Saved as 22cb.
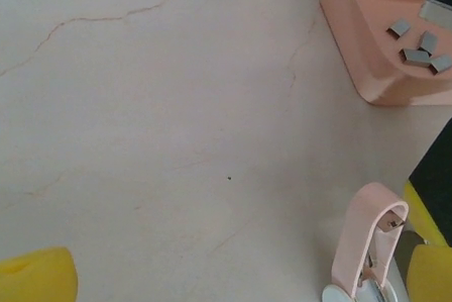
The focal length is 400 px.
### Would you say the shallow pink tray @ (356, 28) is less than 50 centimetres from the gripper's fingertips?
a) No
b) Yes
b

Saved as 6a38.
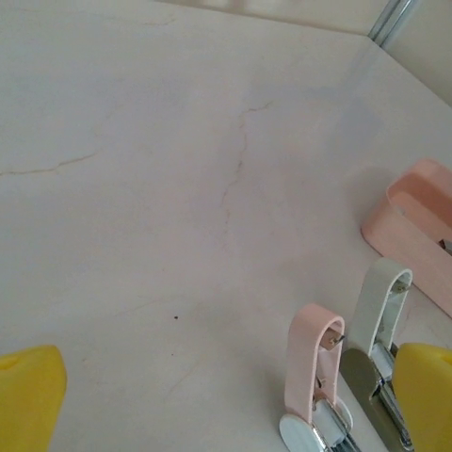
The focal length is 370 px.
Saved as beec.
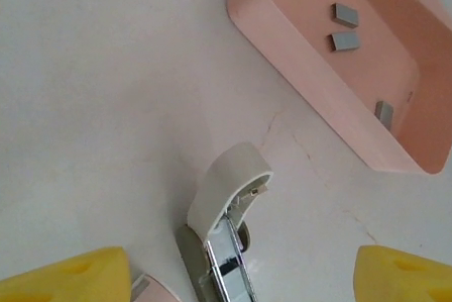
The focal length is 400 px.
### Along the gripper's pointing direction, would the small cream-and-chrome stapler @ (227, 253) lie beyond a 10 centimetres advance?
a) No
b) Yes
a

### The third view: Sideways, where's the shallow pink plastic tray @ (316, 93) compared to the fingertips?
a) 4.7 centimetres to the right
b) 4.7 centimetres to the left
a

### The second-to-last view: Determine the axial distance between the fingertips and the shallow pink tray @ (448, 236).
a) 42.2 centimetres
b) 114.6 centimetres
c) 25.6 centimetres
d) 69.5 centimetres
c

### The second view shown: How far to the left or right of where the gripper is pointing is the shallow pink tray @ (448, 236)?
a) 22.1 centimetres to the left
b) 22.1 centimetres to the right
b

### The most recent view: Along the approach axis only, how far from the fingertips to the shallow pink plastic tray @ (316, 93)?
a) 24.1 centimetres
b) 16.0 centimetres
b

